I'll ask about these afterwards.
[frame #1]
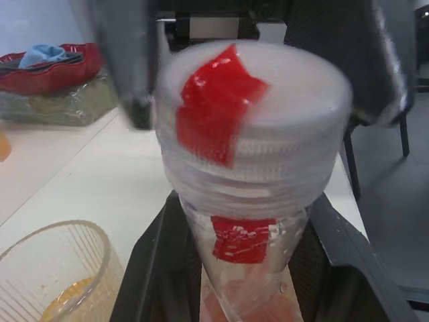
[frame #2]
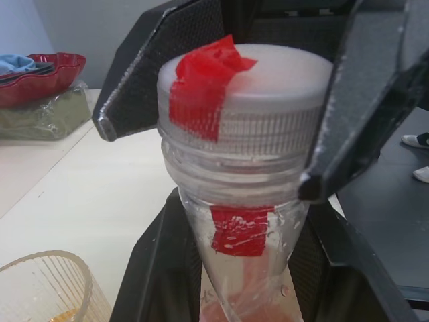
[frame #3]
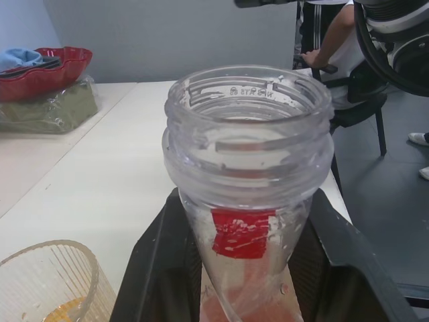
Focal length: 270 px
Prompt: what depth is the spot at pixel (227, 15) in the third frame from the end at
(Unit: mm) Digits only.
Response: 97

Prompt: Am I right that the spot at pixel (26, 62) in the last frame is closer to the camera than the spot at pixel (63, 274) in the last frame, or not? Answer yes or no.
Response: no

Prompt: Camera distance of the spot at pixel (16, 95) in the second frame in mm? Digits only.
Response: 416

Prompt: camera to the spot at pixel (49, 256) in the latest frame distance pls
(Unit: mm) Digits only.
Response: 157

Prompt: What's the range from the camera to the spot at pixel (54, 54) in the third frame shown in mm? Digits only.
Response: 577

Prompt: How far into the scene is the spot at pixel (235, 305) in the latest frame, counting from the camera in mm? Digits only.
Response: 80

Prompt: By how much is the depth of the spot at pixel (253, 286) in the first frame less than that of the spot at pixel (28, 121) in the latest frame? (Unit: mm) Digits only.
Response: 379

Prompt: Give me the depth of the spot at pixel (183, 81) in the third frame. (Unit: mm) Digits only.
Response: 70

